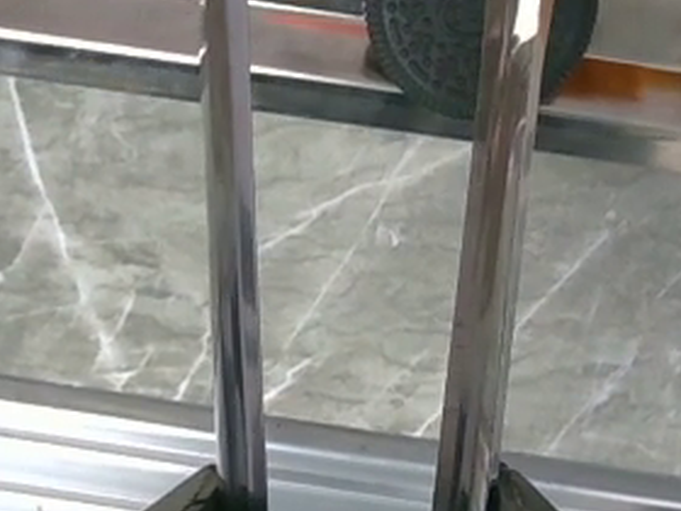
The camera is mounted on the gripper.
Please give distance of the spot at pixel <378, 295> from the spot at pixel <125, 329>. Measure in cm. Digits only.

7.6

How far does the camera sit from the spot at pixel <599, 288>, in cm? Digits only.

25.1

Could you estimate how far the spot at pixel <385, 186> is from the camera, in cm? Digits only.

24.1

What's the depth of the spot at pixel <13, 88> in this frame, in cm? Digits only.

23.8

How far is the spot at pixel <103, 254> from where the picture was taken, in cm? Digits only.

26.4

